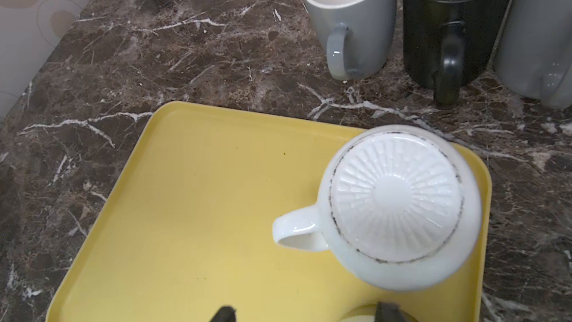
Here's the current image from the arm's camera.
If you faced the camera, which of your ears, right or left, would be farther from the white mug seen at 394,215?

Right

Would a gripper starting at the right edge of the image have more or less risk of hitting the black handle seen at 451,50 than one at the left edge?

More

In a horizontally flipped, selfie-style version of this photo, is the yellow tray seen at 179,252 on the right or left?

Right

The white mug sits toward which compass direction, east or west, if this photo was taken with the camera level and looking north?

East

